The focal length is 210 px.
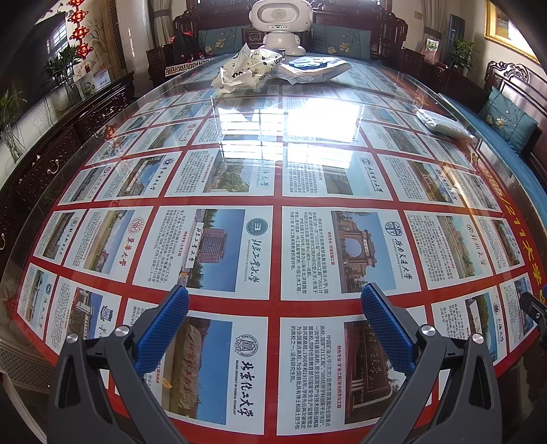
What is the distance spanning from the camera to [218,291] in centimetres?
11.9

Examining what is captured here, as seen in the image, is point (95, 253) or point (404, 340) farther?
point (95, 253)

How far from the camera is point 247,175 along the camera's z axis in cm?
17.9

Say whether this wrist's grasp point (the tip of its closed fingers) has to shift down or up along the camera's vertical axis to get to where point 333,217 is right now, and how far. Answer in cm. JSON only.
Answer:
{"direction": "up", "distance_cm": 4.2}

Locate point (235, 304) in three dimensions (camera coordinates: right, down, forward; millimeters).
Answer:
(-22, 45, 114)

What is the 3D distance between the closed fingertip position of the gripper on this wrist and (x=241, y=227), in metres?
0.044

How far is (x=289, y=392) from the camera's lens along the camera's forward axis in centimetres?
8.4

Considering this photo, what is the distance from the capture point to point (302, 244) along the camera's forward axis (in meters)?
0.137

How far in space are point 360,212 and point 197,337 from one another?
0.142 meters

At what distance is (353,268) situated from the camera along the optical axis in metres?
0.126

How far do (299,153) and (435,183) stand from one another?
156 millimetres

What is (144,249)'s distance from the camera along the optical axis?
135 mm

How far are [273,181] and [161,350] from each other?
0.147 m

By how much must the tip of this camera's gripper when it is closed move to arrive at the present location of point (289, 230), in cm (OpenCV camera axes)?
(1.0, -3.3, 1.4)

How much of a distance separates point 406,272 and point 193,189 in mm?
180

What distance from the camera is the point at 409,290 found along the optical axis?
0.374ft

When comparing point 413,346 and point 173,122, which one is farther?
point 173,122

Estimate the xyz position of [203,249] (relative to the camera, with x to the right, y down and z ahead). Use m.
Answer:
(-0.047, 0.015, 0.136)

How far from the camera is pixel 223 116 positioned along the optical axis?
0.259 m

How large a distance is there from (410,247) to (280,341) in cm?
11.3

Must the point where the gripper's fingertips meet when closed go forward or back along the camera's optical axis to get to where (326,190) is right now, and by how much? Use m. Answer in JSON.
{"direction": "forward", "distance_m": 0.036}

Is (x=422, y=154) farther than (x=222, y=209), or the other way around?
(x=422, y=154)

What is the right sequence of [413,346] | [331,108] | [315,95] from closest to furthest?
[413,346]
[331,108]
[315,95]

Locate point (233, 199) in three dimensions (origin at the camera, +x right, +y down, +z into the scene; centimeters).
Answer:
(-3.2, -2.1, 16.2)

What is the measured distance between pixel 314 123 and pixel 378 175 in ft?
0.367

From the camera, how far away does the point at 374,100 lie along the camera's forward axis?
0.319 metres

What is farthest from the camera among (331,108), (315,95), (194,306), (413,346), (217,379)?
(315,95)
